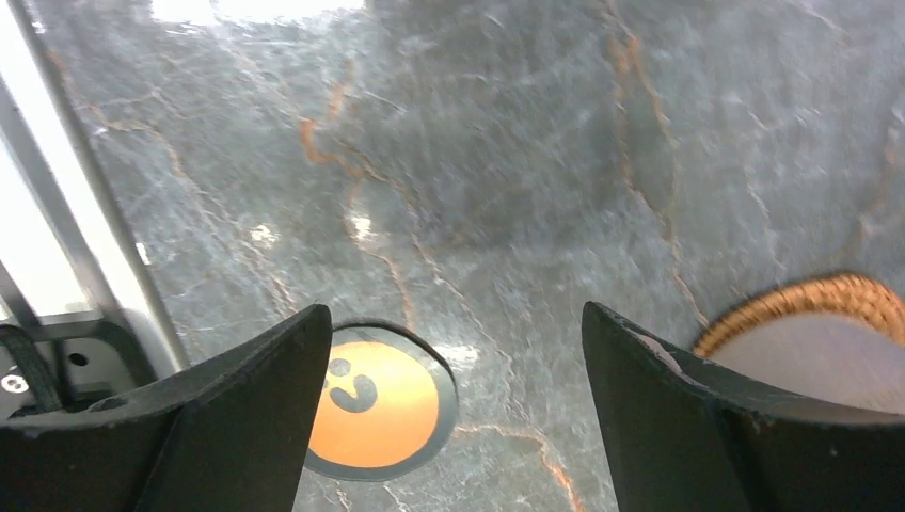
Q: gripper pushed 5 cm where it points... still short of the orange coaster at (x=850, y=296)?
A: No.
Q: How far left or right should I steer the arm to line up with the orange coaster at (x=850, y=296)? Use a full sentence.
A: The arm's lateral step to align the jaws with the orange coaster at (x=850, y=296) is 15.8 cm to the right.
